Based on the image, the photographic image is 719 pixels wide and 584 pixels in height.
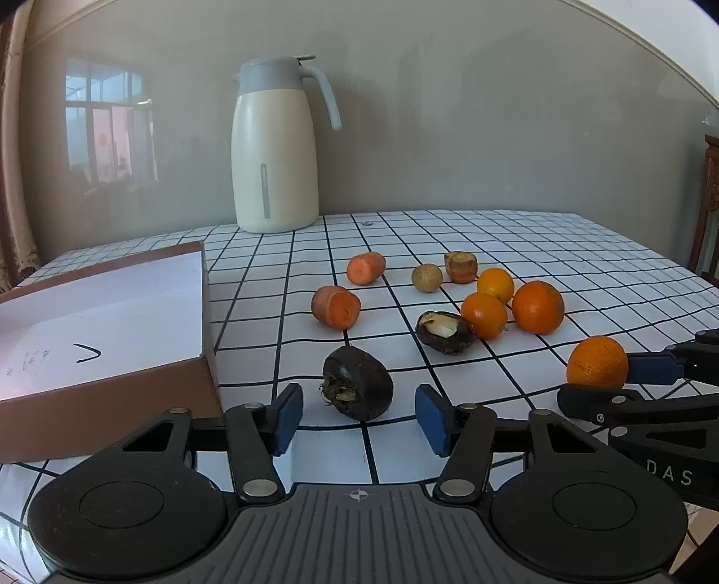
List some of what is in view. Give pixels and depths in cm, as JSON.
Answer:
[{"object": "dark fruit", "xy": [357, 381], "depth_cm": 14.9}, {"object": "box", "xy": [103, 315], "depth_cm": 25.6}]

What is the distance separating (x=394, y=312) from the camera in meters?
0.26

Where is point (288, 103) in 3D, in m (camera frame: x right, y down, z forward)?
(-0.099, -0.288, 0.399)

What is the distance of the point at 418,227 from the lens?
1.599 feet

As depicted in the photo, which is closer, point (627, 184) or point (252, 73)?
point (252, 73)

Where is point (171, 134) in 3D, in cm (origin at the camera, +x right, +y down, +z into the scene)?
(-33.4, -31.4, 47.1)

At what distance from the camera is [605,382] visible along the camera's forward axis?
0.471ft

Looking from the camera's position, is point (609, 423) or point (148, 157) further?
point (148, 157)

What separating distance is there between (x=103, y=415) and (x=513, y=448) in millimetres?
175

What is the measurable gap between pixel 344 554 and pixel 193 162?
0.62m

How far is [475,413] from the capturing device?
0.10 m

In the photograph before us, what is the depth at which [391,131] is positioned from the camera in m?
0.53

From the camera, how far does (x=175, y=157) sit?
0.49 m

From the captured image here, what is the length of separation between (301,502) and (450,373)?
0.502 feet

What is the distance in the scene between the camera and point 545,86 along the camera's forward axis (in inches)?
19.92

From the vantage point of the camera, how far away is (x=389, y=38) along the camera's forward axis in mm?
448

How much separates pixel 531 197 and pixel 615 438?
660 mm
